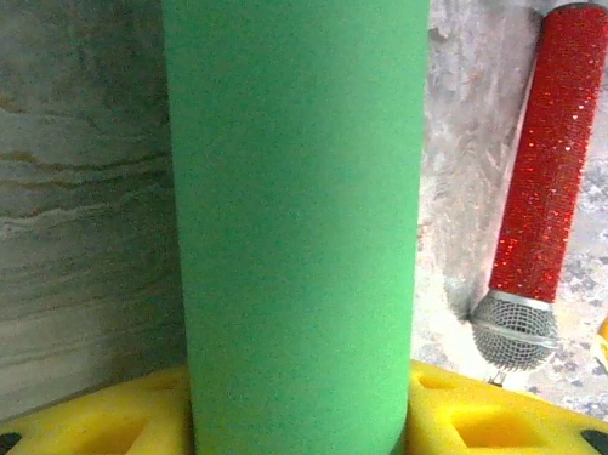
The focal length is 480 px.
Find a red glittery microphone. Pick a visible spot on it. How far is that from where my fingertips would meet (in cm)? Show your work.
Where the fingertips would meet: pixel (296, 386), depth ≈ 9.3 cm
Red glittery microphone: pixel (515, 324), depth ≈ 27.6 cm
Ahead = object depth - fingertip depth = 27.6 - 9.3 = 18.3 cm
Right of the fingertips ≈ 13.0 cm
Down from the fingertips ≈ 3.4 cm
Total distance = √(ahead² + right² + down²) = √(18.3² + 13.0² + 3.4²) = 22.7 cm
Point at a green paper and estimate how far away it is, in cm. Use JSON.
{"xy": [296, 15], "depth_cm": 4.4}
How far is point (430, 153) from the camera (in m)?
0.196
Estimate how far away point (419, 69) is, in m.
0.052
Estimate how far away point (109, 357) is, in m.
0.087
